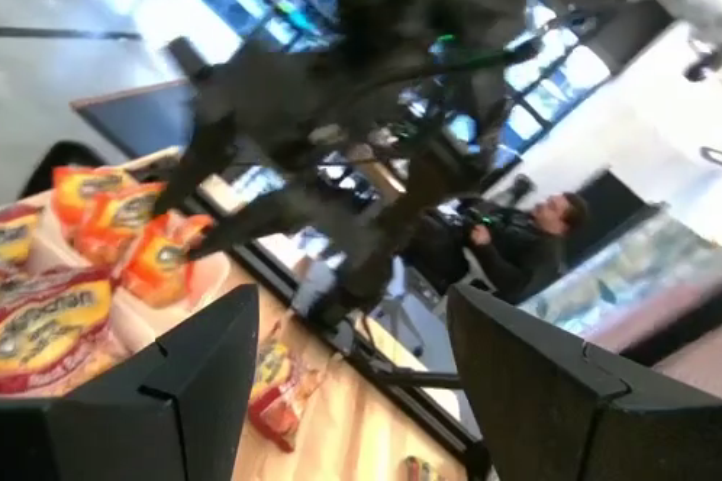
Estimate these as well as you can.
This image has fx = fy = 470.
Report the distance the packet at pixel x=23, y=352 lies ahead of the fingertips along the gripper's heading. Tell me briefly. 194 millimetres from the fingertips.
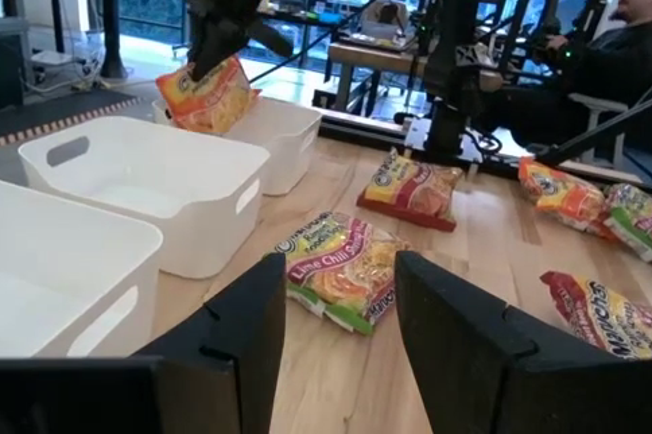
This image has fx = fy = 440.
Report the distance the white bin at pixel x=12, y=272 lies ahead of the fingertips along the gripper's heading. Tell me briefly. 200 millimetres from the fingertips.
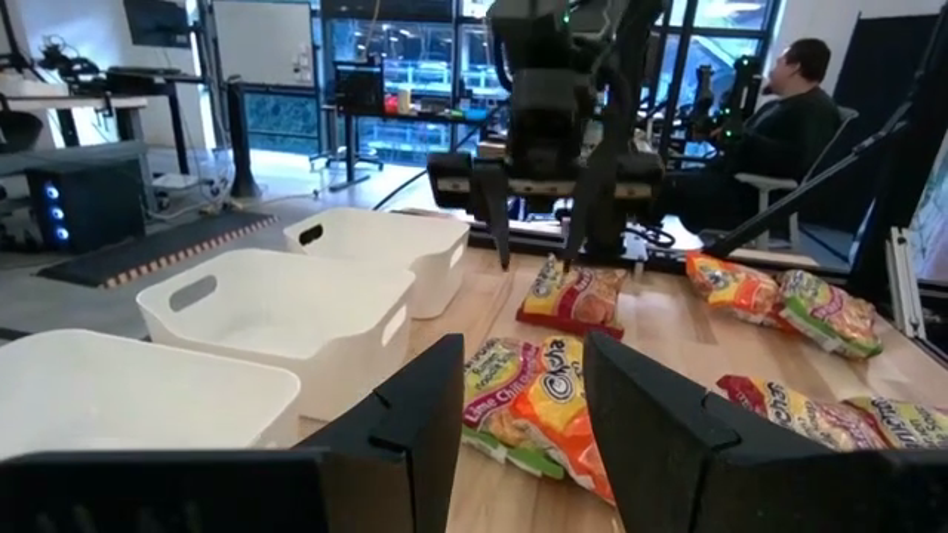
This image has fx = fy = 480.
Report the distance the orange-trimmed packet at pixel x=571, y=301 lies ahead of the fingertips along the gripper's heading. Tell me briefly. 392 millimetres from the fingertips.
